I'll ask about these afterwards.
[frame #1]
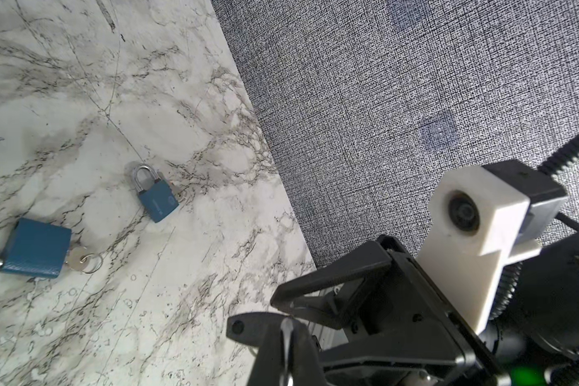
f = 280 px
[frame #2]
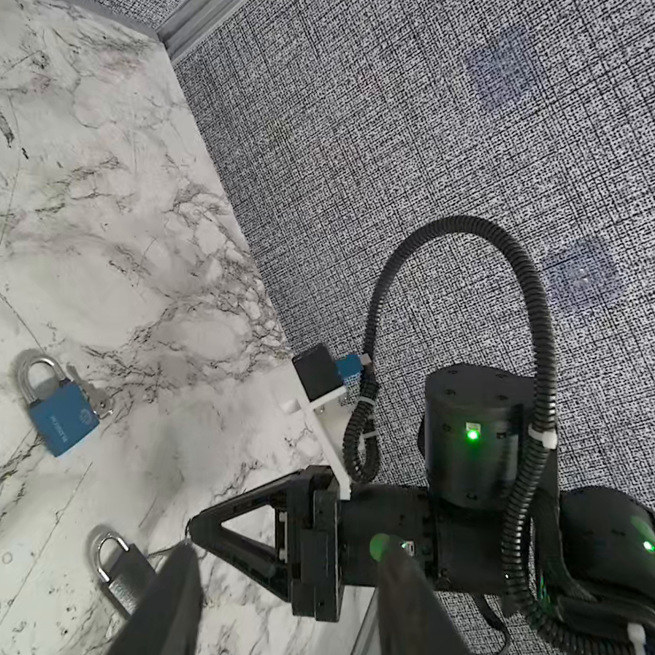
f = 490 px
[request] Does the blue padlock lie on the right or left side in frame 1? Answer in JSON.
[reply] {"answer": "left"}
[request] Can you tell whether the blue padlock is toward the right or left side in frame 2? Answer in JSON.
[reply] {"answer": "left"}
